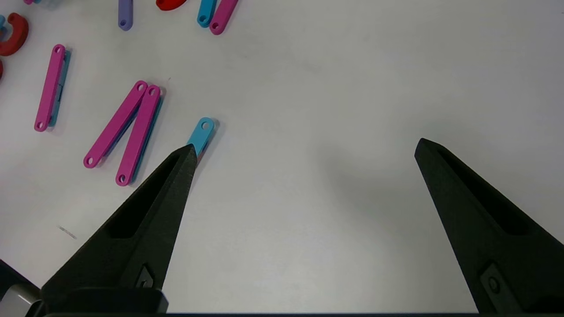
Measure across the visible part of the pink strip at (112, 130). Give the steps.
True span ≈ 13.0 cm
Edges: (87, 167), (146, 82)
Span in pixels = sqrt((146 - 87)^2 + (167 - 82)^2) = 103 px
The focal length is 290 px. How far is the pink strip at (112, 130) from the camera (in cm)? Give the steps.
Depth = focal length * true span / span in pixels = 290 * 13.0 / 103 = 36.6 cm
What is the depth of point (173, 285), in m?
0.31
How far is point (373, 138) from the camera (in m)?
0.29
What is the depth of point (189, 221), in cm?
32.1
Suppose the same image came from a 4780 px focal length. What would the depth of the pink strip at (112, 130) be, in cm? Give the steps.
Depth = focal length * true span / span in pixels = 4780 * 13.0 / 103 = 603.3 cm
